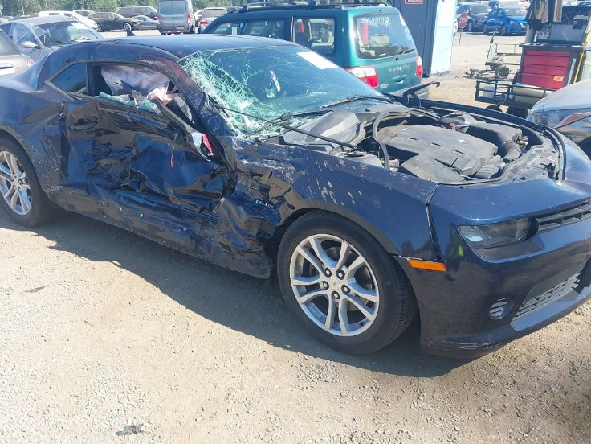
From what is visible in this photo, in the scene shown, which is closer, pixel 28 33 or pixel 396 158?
pixel 396 158

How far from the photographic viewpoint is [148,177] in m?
3.68

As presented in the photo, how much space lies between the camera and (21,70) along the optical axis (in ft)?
27.3

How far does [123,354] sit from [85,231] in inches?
76.4

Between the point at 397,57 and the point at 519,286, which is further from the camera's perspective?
the point at 397,57

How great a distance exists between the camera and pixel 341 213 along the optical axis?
8.85 feet

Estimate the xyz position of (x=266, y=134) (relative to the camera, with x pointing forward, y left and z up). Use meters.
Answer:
(3.28, 0.18, 0.54)

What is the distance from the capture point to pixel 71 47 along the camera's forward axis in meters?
4.28

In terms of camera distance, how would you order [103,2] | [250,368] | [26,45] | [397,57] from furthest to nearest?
[103,2]
[26,45]
[397,57]
[250,368]

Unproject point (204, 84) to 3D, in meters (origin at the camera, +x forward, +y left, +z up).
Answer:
(3.45, 0.59, 0.90)

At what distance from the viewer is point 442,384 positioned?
2.72 metres

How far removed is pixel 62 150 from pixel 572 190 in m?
3.58

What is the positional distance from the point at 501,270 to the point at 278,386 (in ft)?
4.03

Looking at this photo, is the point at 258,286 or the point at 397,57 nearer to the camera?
the point at 258,286

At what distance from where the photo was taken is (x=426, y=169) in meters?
2.89

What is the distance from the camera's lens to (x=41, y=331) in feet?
10.4

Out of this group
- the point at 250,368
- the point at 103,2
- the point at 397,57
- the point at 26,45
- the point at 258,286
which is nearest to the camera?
the point at 250,368

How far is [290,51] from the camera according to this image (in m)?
4.19

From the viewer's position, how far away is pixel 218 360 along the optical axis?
9.58 feet

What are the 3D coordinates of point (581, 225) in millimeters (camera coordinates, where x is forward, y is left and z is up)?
(2722, -1452, -18)

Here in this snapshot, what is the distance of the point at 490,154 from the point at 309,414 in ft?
6.16

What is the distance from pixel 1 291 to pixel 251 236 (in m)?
1.88

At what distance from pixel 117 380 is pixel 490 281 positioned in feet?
6.32
